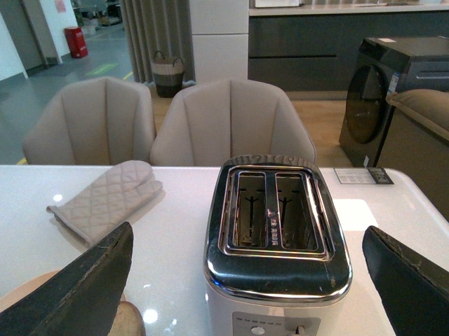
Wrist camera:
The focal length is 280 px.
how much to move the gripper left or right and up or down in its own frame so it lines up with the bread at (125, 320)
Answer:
To center the bread at (125, 320) on the tool axis, the gripper moves 0.139 m left and 0.284 m down.
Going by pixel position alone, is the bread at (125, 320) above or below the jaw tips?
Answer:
The bread at (125, 320) appears below the jaw tips in the photo.
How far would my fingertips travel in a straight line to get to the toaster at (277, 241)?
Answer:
The toaster at (277, 241) is located 0.214 m from the end effector's fingertips.
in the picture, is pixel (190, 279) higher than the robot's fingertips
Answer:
No.
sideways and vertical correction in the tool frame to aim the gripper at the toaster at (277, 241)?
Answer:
The sideways and vertical offset from the gripper's axis to the toaster at (277, 241) is 0.048 m right and 0.147 m down.
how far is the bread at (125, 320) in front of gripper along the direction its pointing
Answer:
The fingertips would draw level with the bread at (125, 320) after a forward move of 0.140 m.
